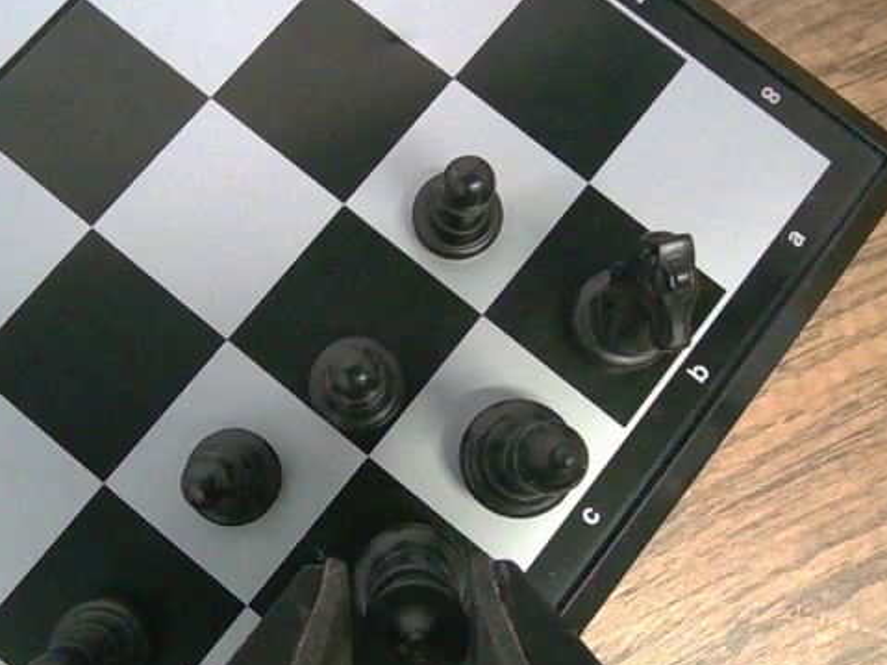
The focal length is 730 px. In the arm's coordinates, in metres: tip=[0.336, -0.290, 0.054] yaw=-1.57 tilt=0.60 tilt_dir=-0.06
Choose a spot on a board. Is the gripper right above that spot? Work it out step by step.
Board: at (130, 132)
Where the gripper would land: (412, 606)
Offset right in the image ≈ -0.048 m
Offset up in the image ≈ 0.078 m
Image right, in the arm's axes = (cos(yaw), sin(yaw)) = (cos(-1.57), sin(-1.57)) = (0.001, -1.000)
Image up, in the arm's axes = (-sin(yaw), cos(yaw)) = (1.000, 0.001)
Move = offset right × image right + offset up × image up = -0.048 × (0.001, -1.000) + 0.078 × (1.000, 0.001) = (0.078, 0.048) m
Goal = tip + move = (0.336, -0.290) + (0.078, 0.048) = (0.414, -0.242) m
Length of the move = √(0.078² + 0.048²) = 0.092 m
Lined up (within 0.02 m)? 0.092 ≥ 0.02, so no
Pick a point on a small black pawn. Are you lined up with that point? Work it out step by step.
Small black pawn: at (234, 469)
Where the gripper would land: (412, 606)
Offset right in the image ≈ -0.025 m
Offset up in the image ≈ 0.018 m
Image right, in the arm's axes = (cos(yaw), sin(yaw)) = (cos(-1.57), sin(-1.57)) = (0.001, -1.000)
Image up, in the arm's axes = (-sin(yaw), cos(yaw)) = (1.000, 0.001)
Move = offset right × image right + offset up × image up = -0.025 × (0.001, -1.000) + 0.018 × (1.000, 0.001) = (0.018, 0.025) m
Goal = tip + move = (0.336, -0.290) + (0.018, 0.025) = (0.354, -0.265) m
Length of the move = √(0.018² + 0.025²) = 0.031 m
Lined up (within 0.02 m)? 0.031 ≥ 0.02, so no
